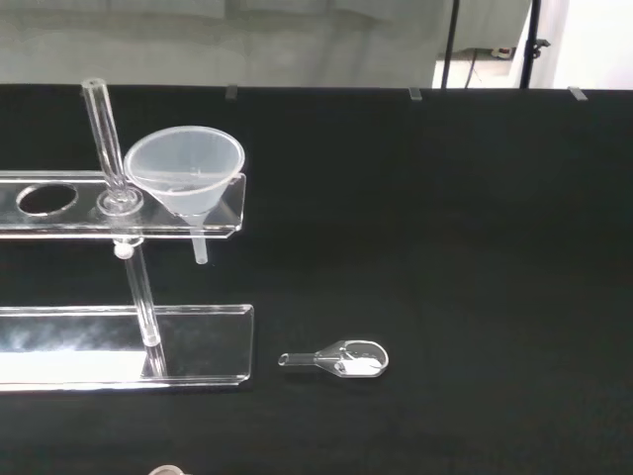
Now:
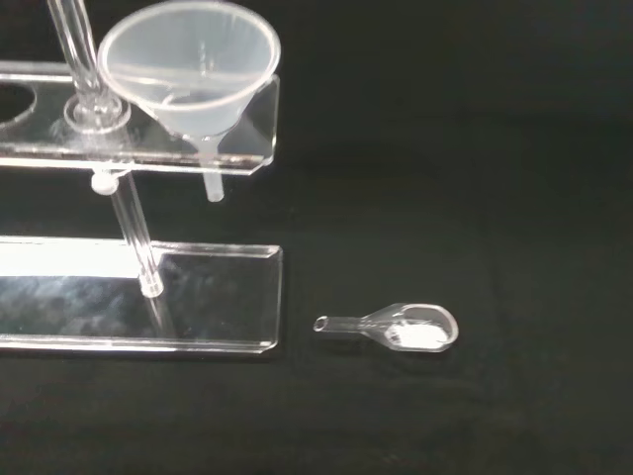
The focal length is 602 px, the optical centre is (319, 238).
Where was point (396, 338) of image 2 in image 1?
[342, 369]
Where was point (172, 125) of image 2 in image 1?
[172, 206]
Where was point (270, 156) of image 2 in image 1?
[239, 225]
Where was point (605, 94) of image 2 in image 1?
[507, 183]
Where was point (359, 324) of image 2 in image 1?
[313, 358]
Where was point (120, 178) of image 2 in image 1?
[134, 247]
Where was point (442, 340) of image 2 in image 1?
[377, 368]
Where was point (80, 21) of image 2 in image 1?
[113, 141]
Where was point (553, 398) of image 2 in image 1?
[463, 407]
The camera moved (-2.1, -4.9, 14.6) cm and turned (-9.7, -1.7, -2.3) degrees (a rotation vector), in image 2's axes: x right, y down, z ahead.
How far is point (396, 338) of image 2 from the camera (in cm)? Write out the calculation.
In image 1: (342, 369)
Lens distortion: small
With the camera's turn undone = (342, 369) rotated by (9.7, 1.7, 2.3) degrees = (356, 266)
Shift in y = 266 - 338 = -72 px
Pixels from centre = 266 - 238 = 28 px
Depth = (focal length * move down - pixels from centre * move ahead) / shift = (602 * (-4.9) - 28 * 14.6) / (-72) = (-2949.8 - 408.8) / (-72) = -3358.6 / (-72) = 46.6 cm
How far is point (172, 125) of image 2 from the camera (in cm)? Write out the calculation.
In image 1: (172, 206)
Lens distortion: small
With the camera's turn undone = (172, 206) rotated by (9.7, 1.7, 2.3) degrees = (191, 97)
Shift in y = 97 - 125 = -28 px
Pixels from centre = 97 - 238 = -141 px
Depth = (focal length * move down - pixels from centre * move ahead) / shift = (602 * (-4.9) - (-141) * 14.6) / (-28) = (-2949.8 - (-2058.6)) / (-28) = -891.2 / (-28) = 31.8 cm
